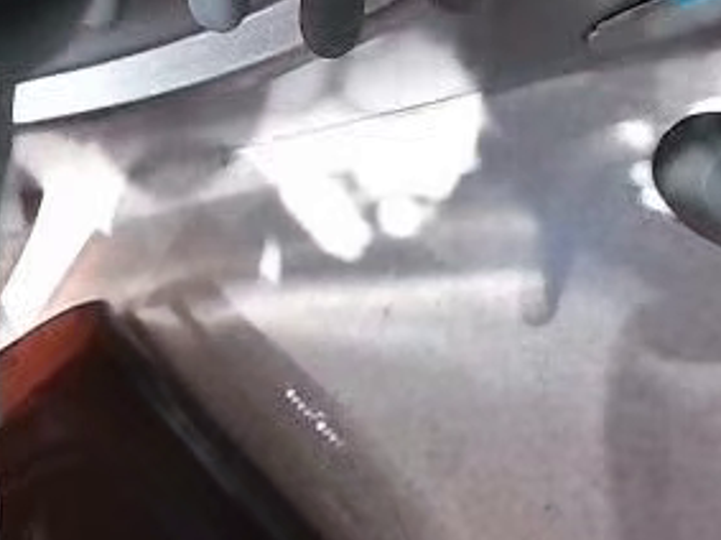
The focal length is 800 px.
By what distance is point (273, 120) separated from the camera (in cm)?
60.9

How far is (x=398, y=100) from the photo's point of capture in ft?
1.89

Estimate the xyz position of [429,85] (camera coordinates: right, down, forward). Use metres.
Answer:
(0.045, -0.124, 0.544)

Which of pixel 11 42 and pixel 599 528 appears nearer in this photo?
pixel 11 42

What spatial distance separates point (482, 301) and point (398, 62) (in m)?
0.18

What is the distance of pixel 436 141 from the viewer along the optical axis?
57.5cm

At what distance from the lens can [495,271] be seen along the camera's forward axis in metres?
0.57

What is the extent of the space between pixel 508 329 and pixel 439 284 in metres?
0.06

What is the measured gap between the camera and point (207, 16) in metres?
0.18

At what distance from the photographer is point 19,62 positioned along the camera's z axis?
0.06m

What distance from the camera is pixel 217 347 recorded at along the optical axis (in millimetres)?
680

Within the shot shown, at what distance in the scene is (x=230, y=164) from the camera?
650mm

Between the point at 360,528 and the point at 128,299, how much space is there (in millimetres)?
283

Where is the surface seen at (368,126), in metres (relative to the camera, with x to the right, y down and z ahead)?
(0.005, -0.106, 0.594)

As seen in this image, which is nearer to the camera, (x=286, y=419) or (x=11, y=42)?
(x=11, y=42)

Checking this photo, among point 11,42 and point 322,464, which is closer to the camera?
point 11,42

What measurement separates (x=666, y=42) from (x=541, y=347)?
20.6 cm

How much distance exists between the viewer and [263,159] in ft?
2.08

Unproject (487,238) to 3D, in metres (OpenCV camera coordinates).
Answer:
(0.085, -0.023, 0.570)

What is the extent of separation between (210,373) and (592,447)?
1.001 feet

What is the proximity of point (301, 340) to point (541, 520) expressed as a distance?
0.21 meters
